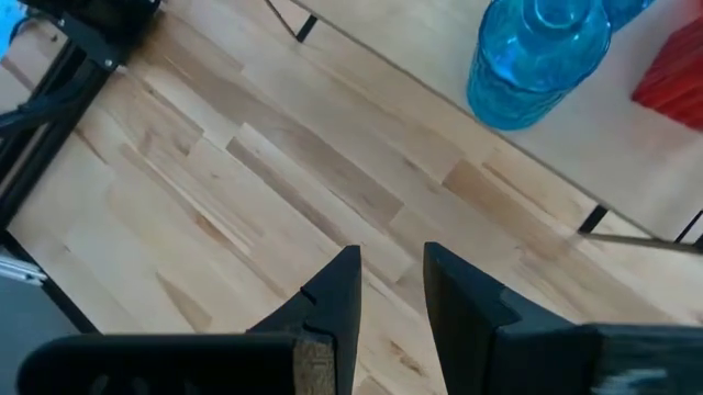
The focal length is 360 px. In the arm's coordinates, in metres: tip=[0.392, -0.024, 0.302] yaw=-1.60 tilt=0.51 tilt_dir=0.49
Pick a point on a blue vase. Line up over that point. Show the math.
Blue vase: at (543, 36)
Where the gripper would land: (440, 234)
Gap right in the picture: about 0.058 m
Gap up in the picture: about 0.096 m
Picture right, in the arm's axes = (cos(yaw), sin(yaw)) = (cos(-1.60), sin(-1.60)) = (-0.029, -1.000)
Picture up, in the arm's axes = (-sin(yaw), cos(yaw)) = (1.000, -0.029)
Move = gap right * picture right + gap up * picture up = 0.058 * (-0.029, -1.000) + 0.096 * (1.000, -0.029) = (0.094, -0.061) m
Target = tip + move = (0.392, -0.024) + (0.094, -0.061) = (0.486, -0.085) m
Length of the move = sqrt(0.094^2 + (-0.061)^2) = 0.112 m
Lined up to begin with (within 0.02 m)? 0.112 >= 0.02, so no
